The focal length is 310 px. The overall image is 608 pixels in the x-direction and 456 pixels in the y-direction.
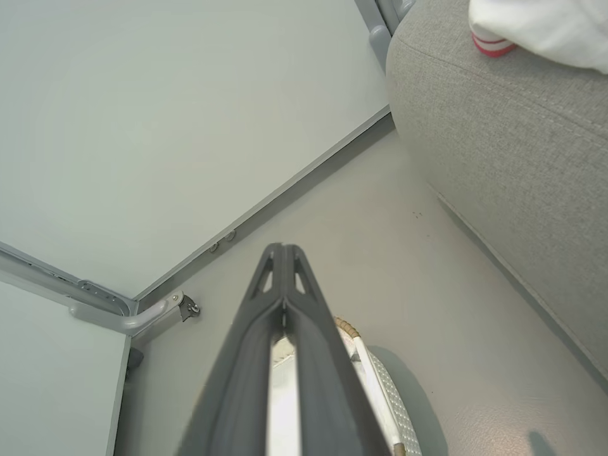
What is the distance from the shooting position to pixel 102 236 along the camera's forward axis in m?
0.748

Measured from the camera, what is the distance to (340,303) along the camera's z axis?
0.603 m

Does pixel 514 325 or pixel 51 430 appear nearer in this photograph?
pixel 514 325

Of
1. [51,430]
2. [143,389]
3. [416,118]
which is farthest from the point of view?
[143,389]

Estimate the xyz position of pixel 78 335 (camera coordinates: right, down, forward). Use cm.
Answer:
(-54.7, 26.3, 69.8)

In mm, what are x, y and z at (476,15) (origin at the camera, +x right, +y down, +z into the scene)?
(117, -144, 217)

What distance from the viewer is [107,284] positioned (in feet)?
2.806

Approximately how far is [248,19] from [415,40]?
1.141 feet

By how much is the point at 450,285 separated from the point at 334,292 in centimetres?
20.7

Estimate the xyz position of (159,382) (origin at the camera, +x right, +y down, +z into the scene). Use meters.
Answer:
(-0.372, 0.401, 0.768)

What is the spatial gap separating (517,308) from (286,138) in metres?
0.525

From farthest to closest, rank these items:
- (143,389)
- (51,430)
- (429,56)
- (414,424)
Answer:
(143,389), (51,430), (414,424), (429,56)

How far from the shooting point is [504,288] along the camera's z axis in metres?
0.468

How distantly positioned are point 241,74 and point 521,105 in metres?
0.510

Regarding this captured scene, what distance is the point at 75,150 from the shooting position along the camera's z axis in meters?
0.599

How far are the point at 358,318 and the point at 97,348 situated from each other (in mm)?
646

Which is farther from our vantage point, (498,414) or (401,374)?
(401,374)

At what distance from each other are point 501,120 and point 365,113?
51.1cm

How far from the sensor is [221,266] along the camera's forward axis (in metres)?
0.879

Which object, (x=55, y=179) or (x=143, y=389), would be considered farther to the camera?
(x=143, y=389)

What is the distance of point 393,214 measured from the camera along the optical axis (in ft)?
2.116

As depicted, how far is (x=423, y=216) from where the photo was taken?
0.604 metres

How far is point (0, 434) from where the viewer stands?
47.8 centimetres
